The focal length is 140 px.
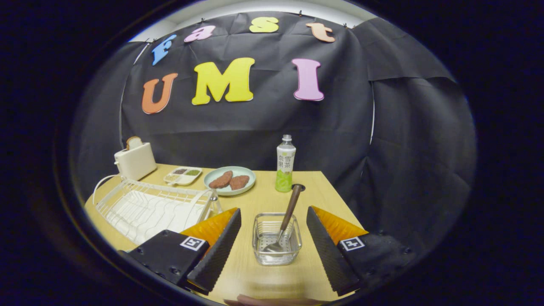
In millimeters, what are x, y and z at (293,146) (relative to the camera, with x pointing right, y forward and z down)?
(53, 423, -34)

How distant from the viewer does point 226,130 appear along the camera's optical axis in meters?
0.66

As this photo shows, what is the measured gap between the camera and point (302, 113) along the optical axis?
0.65 meters

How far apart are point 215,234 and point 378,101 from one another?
934mm

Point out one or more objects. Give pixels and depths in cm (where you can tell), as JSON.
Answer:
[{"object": "small white tray", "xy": [183, 175], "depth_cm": 50.9}, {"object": "white wire dish rack", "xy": [150, 206]}, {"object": "spoon", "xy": [285, 223], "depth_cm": 21.7}, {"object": "small clear square basket", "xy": [277, 248]}, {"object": "cream toaster", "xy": [135, 161]}, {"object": "pale green plate", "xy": [229, 190], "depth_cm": 45.2}]

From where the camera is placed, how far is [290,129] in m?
0.68

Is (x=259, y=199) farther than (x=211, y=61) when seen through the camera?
No

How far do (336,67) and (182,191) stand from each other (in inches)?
38.17

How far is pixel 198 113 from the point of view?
0.62 m

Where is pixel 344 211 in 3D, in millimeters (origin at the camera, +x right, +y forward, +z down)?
(211, 353, 195)

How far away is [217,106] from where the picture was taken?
2.030 ft

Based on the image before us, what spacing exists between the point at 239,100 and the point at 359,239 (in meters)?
0.72

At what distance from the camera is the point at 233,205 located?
0.38 m

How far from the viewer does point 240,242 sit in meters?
0.24

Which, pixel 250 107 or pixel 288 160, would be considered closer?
pixel 288 160

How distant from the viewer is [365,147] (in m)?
0.71

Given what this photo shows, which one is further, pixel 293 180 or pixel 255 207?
pixel 293 180

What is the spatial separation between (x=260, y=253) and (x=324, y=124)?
27.20 inches
